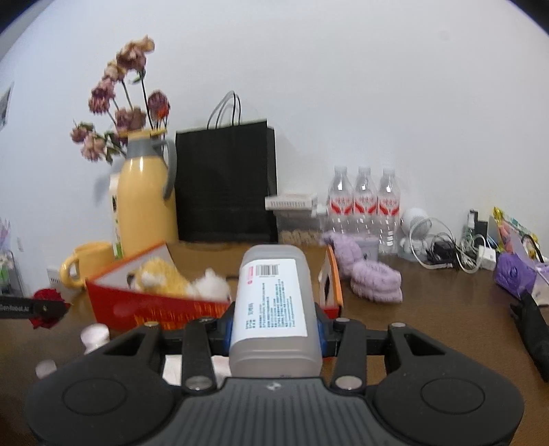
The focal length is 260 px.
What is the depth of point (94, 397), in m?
0.041
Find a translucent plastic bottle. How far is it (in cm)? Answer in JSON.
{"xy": [275, 341], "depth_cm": 9.0}
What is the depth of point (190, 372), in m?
0.061
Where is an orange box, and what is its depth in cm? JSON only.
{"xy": [123, 308], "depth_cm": 26.8}
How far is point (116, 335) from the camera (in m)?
0.275
